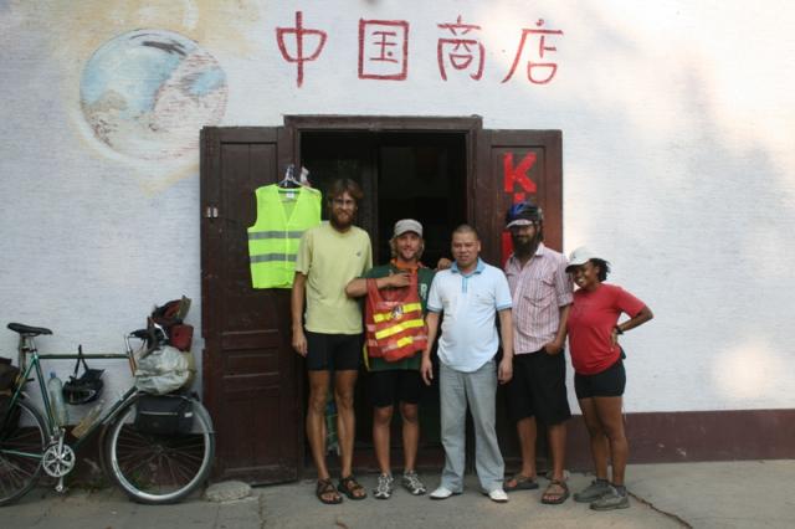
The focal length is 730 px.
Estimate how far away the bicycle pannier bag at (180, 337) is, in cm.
480.1
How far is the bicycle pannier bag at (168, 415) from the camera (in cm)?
460.9
